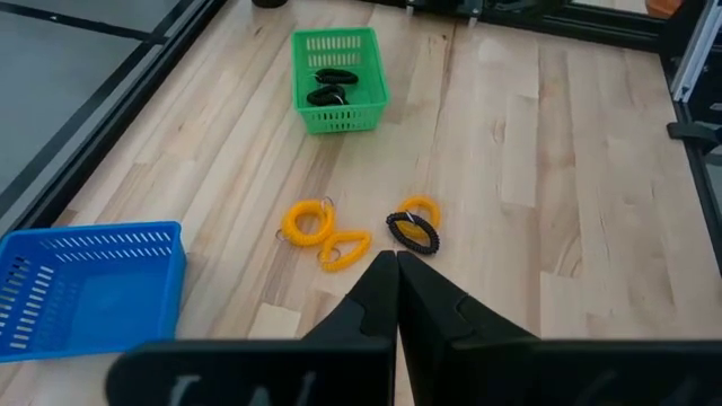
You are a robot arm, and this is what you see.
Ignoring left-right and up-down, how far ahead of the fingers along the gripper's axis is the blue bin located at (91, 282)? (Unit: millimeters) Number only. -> 221
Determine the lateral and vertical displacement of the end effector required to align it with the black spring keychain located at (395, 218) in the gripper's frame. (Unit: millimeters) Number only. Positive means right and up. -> (23, -93)
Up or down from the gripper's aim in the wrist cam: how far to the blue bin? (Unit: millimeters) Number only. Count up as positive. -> -143
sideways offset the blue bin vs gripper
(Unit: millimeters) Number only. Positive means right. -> -287
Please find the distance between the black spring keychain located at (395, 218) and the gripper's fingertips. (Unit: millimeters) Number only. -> 291
